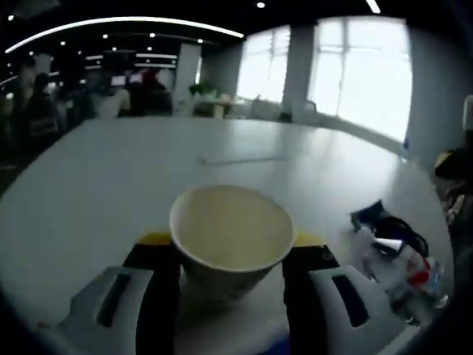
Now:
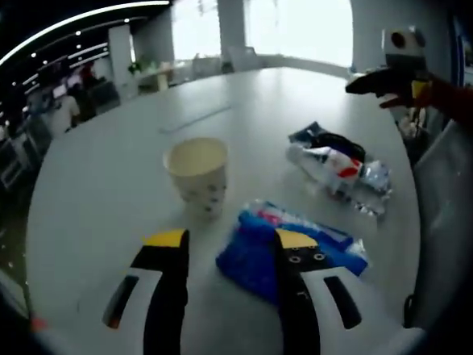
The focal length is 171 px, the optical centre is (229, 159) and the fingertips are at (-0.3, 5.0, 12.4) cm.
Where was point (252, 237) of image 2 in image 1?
out of view
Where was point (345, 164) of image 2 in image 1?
[419, 267]
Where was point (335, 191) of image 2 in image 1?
[393, 299]
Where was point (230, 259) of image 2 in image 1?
out of view
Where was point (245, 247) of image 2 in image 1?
out of view
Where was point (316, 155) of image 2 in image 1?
[386, 247]
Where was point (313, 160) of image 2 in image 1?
[379, 252]
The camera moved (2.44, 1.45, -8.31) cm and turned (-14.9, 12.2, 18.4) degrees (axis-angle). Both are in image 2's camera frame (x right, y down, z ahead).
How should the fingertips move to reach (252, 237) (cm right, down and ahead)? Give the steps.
Match in image 1: out of view, so can't triangulate
Depth: about 14.6 cm
Right of the camera: about 2.2 cm
Down from the camera: about 7.2 cm
From the fingertips = (right, down, depth) - fingertips = (2.2, 7.2, 14.6) - (-0.3, 5.0, 12.4) = (2.5, 2.2, 2.2) cm
Would the fingertips close on that exact spot? no
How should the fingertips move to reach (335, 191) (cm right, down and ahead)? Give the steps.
Match in image 1: (393, 299)
Lens distortion: too large to triangulate
Depth: about 19.8 cm
Right of the camera: about 14.5 cm
Down from the camera: about 4.4 cm
From the fingertips = (right, down, depth) - fingertips = (14.5, 4.4, 19.8) - (-0.3, 5.0, 12.4) = (14.8, -0.6, 7.4) cm
Would the fingertips close on that exact spot? no
